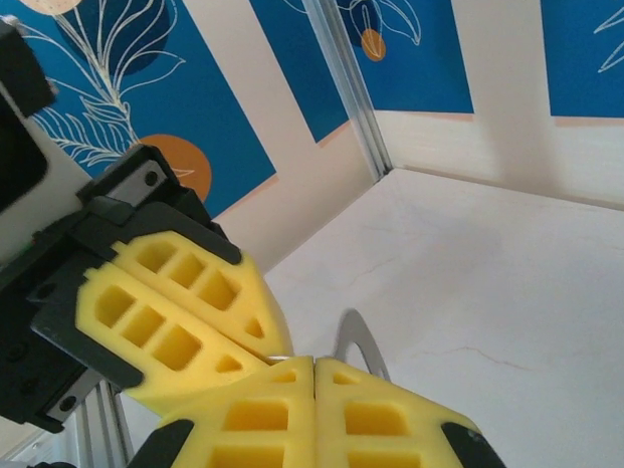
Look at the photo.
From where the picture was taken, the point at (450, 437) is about 6.0 centimeters away.
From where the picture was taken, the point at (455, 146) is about 72.5 centimeters away.
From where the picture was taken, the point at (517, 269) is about 52.9 centimeters away.
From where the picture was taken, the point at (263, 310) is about 11.3 centimeters away.
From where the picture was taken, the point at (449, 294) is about 54.6 centimeters away.
